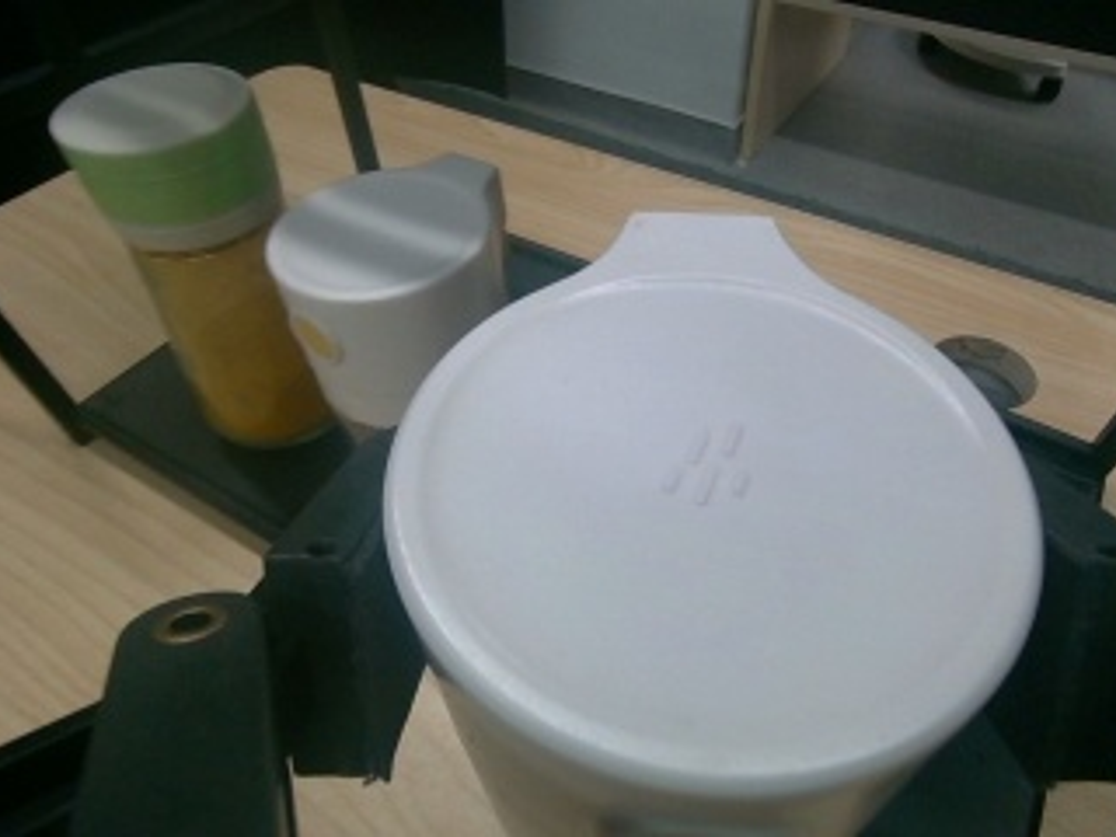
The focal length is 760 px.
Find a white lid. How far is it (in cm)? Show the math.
Position in the image: (716, 528)
Edges: (465, 338), (960, 723)
Size in the image = √((960 − 465)² + (723 − 338)²) = 627 px
Actual size ≈ 6.2 cm
Distance = focal length × actual size / size in the image = 760 × 6.2 / 627 = 7.5 cm
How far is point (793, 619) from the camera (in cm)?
6.2
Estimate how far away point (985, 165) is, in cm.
171.2
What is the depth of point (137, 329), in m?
0.428
